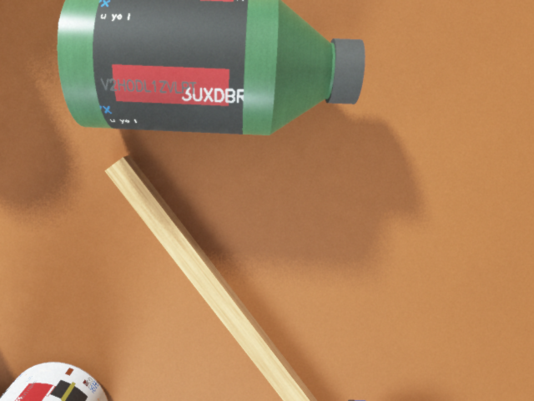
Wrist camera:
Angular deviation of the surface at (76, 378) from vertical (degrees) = 0
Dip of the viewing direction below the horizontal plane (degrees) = 79
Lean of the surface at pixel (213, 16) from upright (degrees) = 55
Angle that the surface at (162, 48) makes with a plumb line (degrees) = 82
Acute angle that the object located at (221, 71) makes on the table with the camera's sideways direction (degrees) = 3
